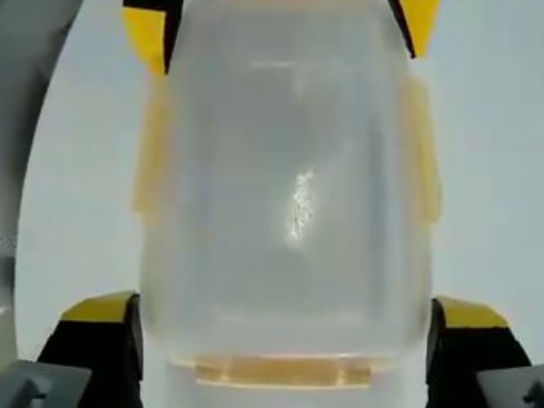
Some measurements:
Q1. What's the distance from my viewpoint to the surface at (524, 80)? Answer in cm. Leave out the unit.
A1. 19.4

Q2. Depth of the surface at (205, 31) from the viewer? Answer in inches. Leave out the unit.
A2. 6.5

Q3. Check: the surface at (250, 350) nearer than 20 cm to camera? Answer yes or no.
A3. Yes

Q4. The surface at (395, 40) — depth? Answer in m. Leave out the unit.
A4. 0.169

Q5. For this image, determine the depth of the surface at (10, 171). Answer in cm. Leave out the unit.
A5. 21.6

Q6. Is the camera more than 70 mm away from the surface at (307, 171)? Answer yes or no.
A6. Yes

